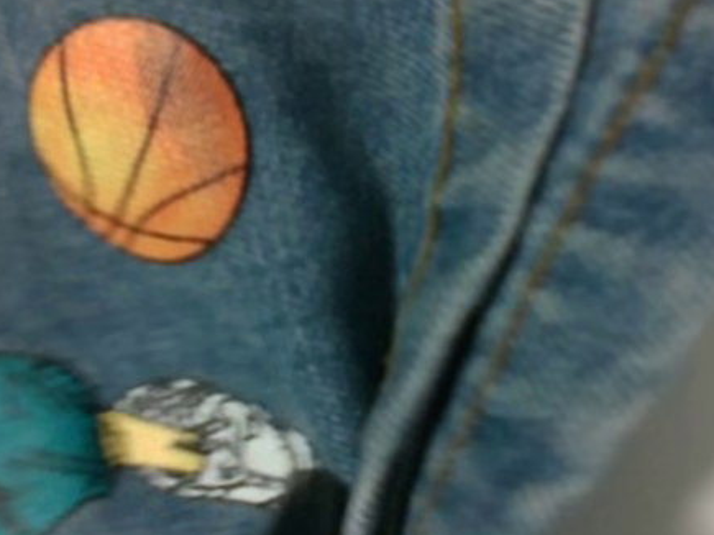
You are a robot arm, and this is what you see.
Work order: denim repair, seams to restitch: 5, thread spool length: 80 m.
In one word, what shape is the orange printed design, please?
Oval

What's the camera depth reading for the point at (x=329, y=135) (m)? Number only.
0.119

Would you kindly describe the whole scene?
The photo is a slightly blurry close-up of blue denim with folds, seams and tan stitching. Printed on the fabric are an orange ball and, below it, a cartoon-like design in teal, yellow and white. A plain grey area shows at the lower right.

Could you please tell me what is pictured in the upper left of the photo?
It is a printed picture of an orange basketball with dark lines.

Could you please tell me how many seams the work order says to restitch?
The work order says to restitch 5 seams.

